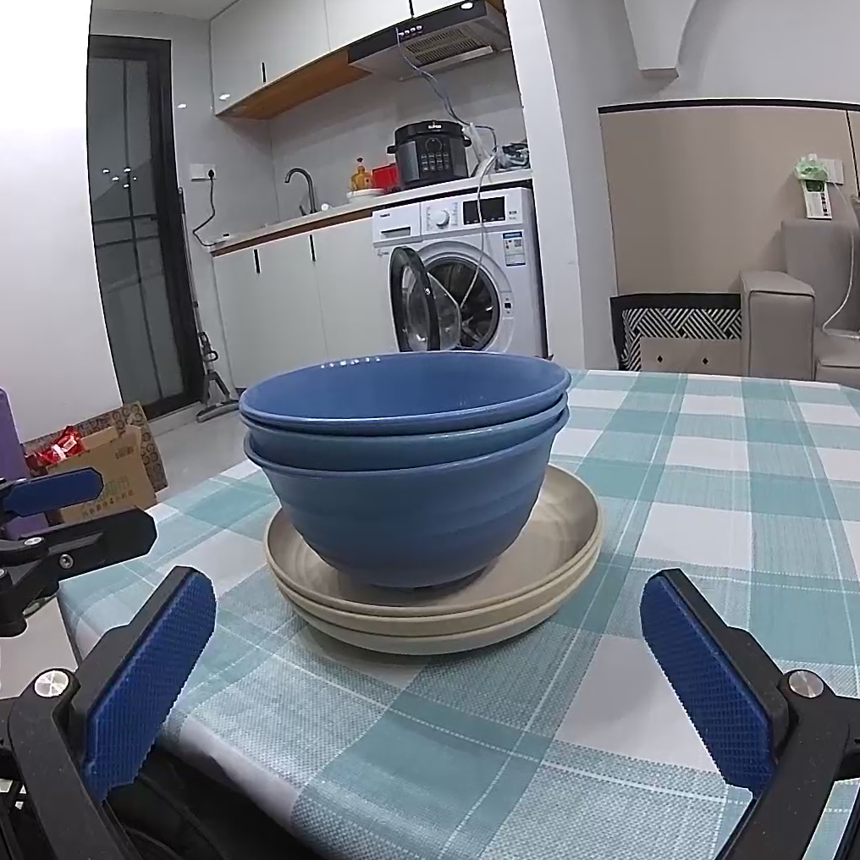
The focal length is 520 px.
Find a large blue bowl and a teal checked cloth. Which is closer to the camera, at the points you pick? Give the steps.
Large blue bowl: at (293, 449), depth ≈ 20.3 cm
Teal checked cloth: at (532, 789), depth ≈ 15.9 cm
Comparison: 15.9 < 20.3
Closer to the camera: teal checked cloth
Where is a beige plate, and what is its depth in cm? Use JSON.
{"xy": [561, 529], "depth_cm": 30.7}
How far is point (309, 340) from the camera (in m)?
2.342
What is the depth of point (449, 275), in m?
1.735
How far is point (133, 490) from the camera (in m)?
1.346
